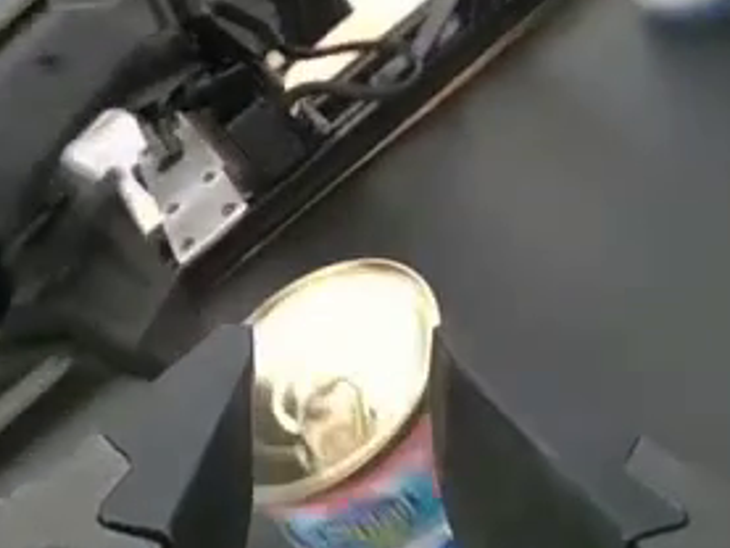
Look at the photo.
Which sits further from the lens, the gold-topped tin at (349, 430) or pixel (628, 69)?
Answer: pixel (628, 69)
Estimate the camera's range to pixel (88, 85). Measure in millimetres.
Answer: 217 mm
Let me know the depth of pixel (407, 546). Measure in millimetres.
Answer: 252 mm
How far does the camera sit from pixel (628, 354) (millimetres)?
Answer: 301 mm
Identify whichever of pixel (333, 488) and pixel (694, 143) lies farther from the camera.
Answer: pixel (694, 143)
